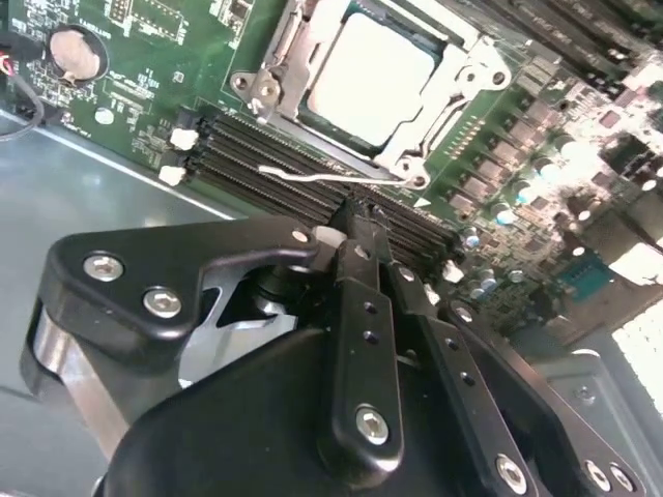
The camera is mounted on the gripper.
From the lens, the surface at (x=441, y=363) is about 84 millimeters away.
From the lens, the surface at (x=317, y=449) is about 62 millimeters away.
From the lens, the surface at (x=233, y=303) is about 104 millimeters away.
From the lens, the surface at (x=474, y=99) is about 176 millimeters away.
From the lens, the surface at (x=51, y=71) is about 182 millimeters away.
